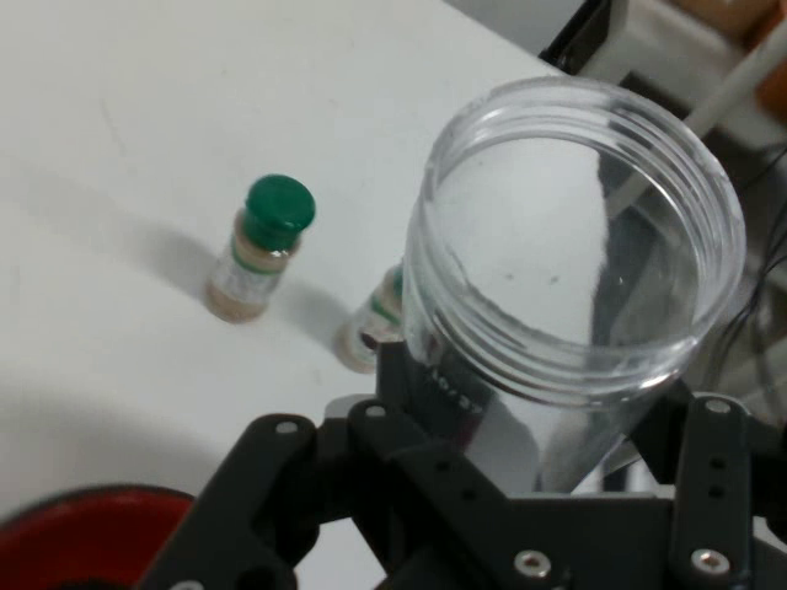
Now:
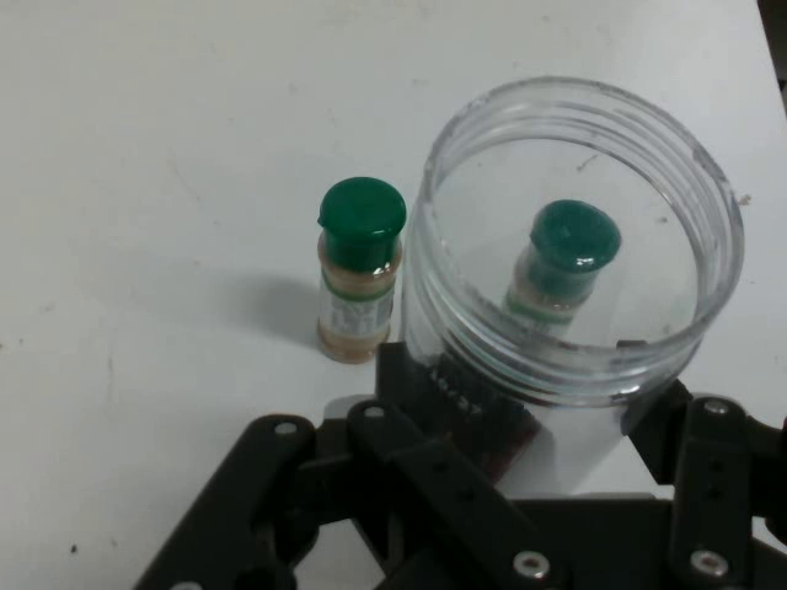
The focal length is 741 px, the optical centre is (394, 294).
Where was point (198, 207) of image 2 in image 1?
[122, 153]
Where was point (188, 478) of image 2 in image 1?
[70, 381]
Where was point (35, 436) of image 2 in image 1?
out of view
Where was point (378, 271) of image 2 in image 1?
[275, 253]
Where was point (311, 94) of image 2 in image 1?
[243, 83]
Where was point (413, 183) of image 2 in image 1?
[313, 187]
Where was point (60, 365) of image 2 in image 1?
out of view
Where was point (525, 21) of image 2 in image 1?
[433, 80]
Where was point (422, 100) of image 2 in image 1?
[335, 119]
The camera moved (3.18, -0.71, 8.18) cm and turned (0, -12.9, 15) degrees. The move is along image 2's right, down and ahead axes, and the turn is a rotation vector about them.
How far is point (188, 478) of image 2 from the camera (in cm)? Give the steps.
In image 1: (70, 381)
Lens distortion: small
Corrected for the turn = (70, 381) rotated by (0, 12.9, -15) degrees = (283, 430)
Disparity in x = 283 - 188 = 95 px
Pixels from centre = 283 - 394 = -111 px
Depth = (focal length * move right - pixels from centre * move ahead) / disparity = (741 * 3.18 - (-111) * 8.18) / 95 = (2356.38 - (-907.98)) / 95 = 3264.36 / 95 = 34.4 cm
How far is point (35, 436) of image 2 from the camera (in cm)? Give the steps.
In image 1: out of view, so can't triangulate
Depth ~ 34.0 cm
